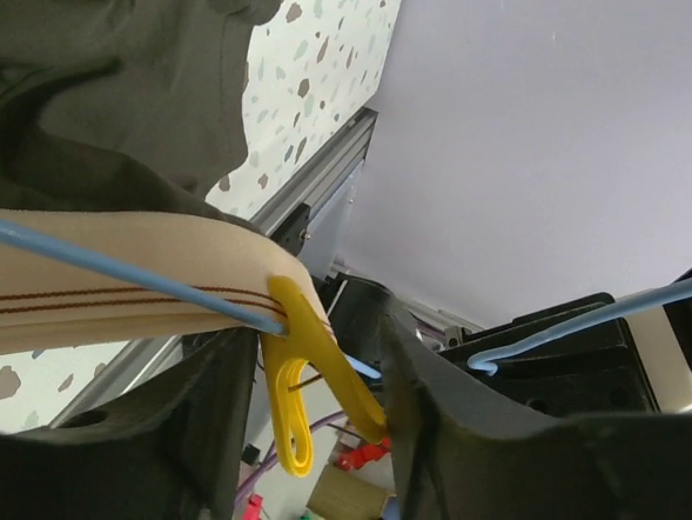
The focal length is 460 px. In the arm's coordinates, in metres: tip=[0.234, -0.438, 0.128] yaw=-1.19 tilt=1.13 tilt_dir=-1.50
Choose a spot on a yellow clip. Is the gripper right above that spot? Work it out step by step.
Yellow clip: at (309, 342)
Going straight down, the gripper lands at: (47, 184)
Gap right in the picture ≈ -0.012 m (measured in the arm's xy plane; from this camera angle, the point appears right of the landing spot)
Gap up in the picture ≈ 0.017 m (measured in the arm's xy plane; from this camera angle, the point appears below the landing spot)
Picture right, in the arm's axes = (cos(yaw), sin(yaw)) = (cos(-1.19), sin(-1.19)) = (0.372, -0.928)
Picture up, in the arm's axes = (-sin(yaw), cos(yaw)) = (0.928, 0.372)
Move = gap right × picture right + gap up × picture up = -0.012 × (0.372, -0.928) + 0.017 × (0.928, 0.372) = (0.011, 0.017) m
New position = tip + move = (0.234, -0.438) + (0.011, 0.017) = (0.245, -0.421) m
Length of the move = √(0.011² + 0.017²) = 0.02025 m
Lined up (within 0.02 m)? 0.02025 ≥ 0.02, so no
